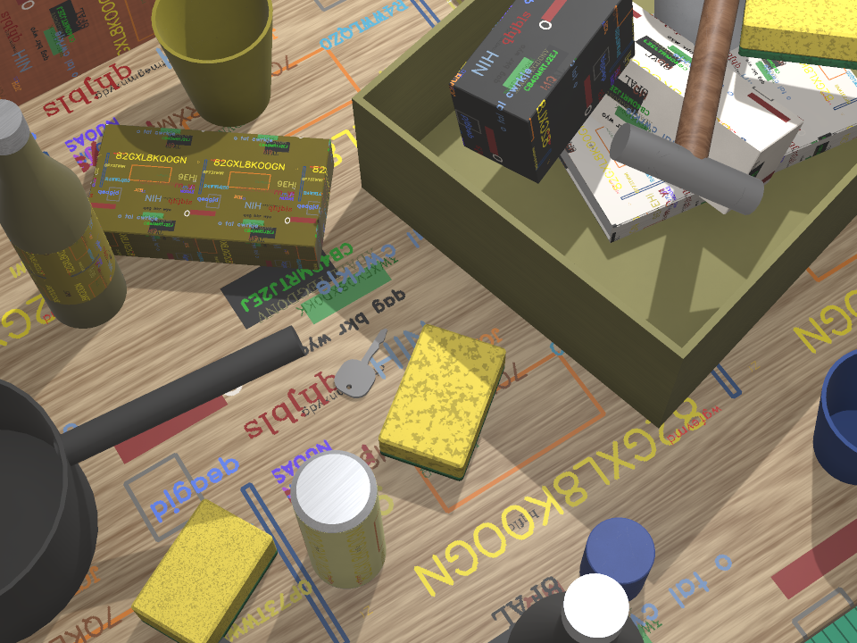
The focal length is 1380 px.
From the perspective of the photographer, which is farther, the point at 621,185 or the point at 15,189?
the point at 621,185

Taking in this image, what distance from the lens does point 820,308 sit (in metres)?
1.038

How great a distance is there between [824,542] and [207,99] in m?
0.565

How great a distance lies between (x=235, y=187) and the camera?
105.0cm

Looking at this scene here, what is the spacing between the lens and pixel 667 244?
1061mm

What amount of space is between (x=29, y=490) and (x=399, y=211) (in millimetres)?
343

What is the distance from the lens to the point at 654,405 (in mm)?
974

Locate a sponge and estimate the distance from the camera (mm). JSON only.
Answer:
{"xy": [442, 402], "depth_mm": 977}

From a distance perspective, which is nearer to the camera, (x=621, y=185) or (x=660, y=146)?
(x=660, y=146)

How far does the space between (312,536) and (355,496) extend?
0.040m

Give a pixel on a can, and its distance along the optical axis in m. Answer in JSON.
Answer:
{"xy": [339, 518], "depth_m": 0.832}

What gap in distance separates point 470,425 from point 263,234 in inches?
8.44

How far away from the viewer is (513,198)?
1081 mm

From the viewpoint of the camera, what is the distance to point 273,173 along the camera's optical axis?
41.51 inches

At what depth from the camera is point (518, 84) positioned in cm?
94.7

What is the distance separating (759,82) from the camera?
1.097 metres

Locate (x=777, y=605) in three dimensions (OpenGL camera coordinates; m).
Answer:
(0.237, -0.193, -0.939)

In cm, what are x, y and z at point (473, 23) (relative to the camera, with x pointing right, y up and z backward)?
(3.4, 22.5, -104.4)

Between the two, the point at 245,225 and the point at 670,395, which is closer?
the point at 670,395
